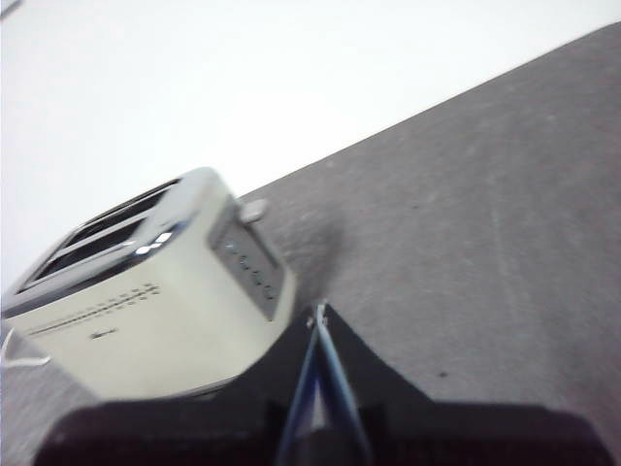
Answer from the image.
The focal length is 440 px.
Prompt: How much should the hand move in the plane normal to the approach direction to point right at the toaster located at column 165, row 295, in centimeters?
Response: Left 12.9 centimeters, down 11.1 centimeters

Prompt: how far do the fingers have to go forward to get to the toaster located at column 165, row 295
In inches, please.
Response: 8.7 inches

